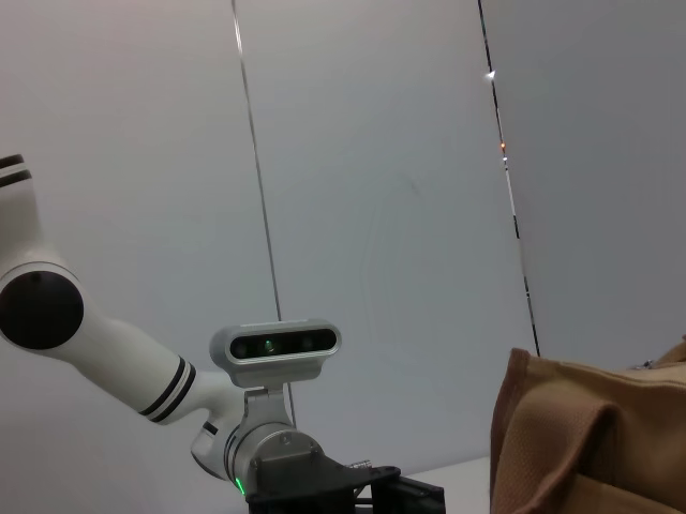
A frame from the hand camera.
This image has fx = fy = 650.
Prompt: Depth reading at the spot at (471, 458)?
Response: 100.7cm

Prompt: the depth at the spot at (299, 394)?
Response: 93.9cm

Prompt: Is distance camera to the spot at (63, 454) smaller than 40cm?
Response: no

